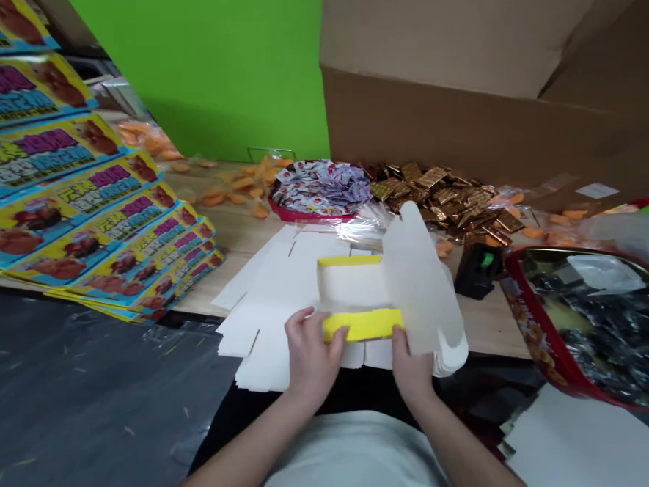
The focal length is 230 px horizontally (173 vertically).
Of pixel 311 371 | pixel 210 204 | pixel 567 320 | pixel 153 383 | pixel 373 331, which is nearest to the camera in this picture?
pixel 311 371

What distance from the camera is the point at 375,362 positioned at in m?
0.382

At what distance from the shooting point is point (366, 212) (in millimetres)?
551

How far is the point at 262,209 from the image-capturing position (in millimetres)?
643

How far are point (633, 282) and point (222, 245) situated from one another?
0.902 m

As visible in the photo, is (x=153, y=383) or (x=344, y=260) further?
(x=153, y=383)

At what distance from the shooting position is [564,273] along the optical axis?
17.21 inches

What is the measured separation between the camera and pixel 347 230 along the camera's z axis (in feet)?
1.803

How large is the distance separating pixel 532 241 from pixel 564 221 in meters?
0.149

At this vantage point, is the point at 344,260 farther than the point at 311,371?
Yes

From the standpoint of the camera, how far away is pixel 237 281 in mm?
502

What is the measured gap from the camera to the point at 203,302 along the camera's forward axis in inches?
19.10

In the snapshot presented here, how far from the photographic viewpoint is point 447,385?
3.030ft

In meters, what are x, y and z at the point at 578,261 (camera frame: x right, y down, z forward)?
(0.567, 0.055, 0.448)

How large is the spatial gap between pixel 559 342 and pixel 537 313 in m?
0.063

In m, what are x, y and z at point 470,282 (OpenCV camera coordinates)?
(0.298, 0.104, 0.438)

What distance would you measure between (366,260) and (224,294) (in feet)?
0.972

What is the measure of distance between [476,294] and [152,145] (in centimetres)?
111.6

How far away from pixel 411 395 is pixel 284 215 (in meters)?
0.539

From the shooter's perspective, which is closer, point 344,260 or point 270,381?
point 270,381

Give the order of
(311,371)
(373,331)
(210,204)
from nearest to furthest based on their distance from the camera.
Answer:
(311,371), (373,331), (210,204)

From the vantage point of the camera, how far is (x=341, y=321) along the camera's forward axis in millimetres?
376

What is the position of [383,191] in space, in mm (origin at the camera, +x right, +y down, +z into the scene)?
(152, -177, 576)
